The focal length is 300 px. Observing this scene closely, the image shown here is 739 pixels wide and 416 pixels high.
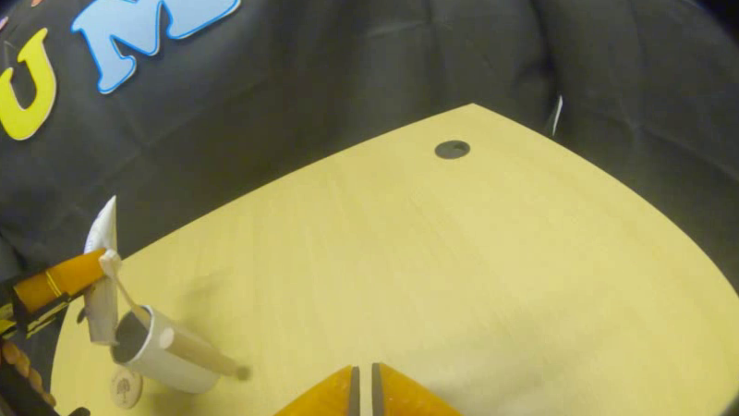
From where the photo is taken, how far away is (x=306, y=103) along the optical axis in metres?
0.55

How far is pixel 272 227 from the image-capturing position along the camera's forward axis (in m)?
0.42

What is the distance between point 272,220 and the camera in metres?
0.43

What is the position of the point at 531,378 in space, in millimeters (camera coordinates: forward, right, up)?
(169, 126, -136)

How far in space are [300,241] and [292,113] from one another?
322 mm

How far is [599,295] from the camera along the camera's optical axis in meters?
0.20

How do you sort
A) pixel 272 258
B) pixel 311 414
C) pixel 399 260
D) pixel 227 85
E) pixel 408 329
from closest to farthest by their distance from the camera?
pixel 311 414 → pixel 408 329 → pixel 399 260 → pixel 272 258 → pixel 227 85

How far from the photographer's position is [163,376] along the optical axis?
181 mm

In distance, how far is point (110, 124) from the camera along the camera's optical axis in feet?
1.45

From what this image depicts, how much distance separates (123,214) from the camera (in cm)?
55.8

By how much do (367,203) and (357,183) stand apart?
0.209ft

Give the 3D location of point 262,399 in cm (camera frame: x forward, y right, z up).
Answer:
(20.4, -9.3, -18.8)

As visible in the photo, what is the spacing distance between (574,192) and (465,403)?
29.4cm

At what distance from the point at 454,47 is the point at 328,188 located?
0.44 meters

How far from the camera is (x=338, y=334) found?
0.817 feet

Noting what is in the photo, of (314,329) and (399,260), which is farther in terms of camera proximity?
(399,260)

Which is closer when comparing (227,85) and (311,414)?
(311,414)

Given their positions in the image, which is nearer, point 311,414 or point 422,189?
point 311,414

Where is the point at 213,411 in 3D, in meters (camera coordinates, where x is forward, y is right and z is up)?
(0.197, -0.148, -0.214)

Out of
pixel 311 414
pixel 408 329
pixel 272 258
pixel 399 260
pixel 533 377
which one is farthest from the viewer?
pixel 272 258

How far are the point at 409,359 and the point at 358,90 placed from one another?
1.759 feet

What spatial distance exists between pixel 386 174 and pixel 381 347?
0.954ft

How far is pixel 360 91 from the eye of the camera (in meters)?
0.57
